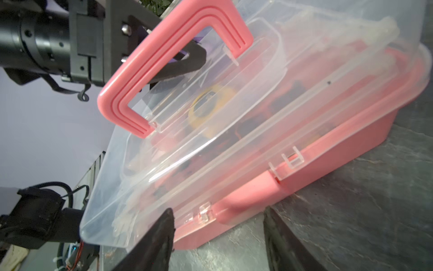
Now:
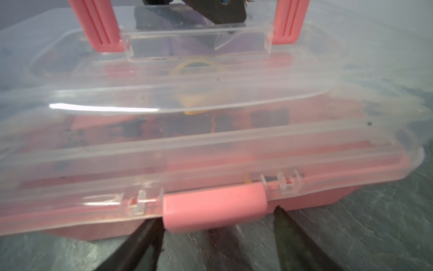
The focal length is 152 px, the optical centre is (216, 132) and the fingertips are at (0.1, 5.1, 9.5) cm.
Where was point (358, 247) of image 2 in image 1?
out of view
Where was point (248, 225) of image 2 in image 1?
[310, 193]
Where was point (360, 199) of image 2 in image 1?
[430, 112]
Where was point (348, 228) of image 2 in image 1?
[423, 150]
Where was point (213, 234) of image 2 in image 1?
[283, 212]
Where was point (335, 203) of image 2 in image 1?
[394, 134]
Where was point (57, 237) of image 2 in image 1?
[185, 252]
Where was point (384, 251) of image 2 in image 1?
out of view
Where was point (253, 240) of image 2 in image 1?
[321, 203]
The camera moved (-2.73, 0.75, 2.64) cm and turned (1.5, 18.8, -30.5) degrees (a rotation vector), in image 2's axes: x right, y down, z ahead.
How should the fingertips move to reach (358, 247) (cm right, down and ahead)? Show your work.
Same point in image 1: out of view, so can't triangulate
Estimated depth: about 12.3 cm
Right of the camera: about 11.5 cm
Down from the camera: about 8.7 cm
Offset = (right, down, depth) - fingertips = (11.5, 8.7, 12.3) - (0.1, 5.1, 9.5) = (11.4, 3.6, 2.8) cm
Between the fingers? no
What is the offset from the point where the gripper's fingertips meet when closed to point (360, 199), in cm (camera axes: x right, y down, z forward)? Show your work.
Same point in image 1: (430, 112)
Lens distortion: small
Without the rotation = (430, 112) rotated by (-1.5, -18.8, 30.5) degrees = (314, 191)
Disparity in x = 314 - 360 = -46 px
Pixels from centre = 314 - 216 = 98 px
Depth = (focal length * move right - pixels from centre * move ahead) / disparity = (152 * (-2.73) - 98 * 2.64) / (-46) = (-414.96 - 258.72) / (-46) = -673.68 / (-46) = 14.6 cm
Right of the camera: about 13.8 cm
Down from the camera: about 6.1 cm
Offset = (right, down, depth) - fingertips = (13.8, 6.1, 14.6) - (0.1, 5.1, 9.5) = (13.7, 1.0, 5.1) cm
Between the fingers? no
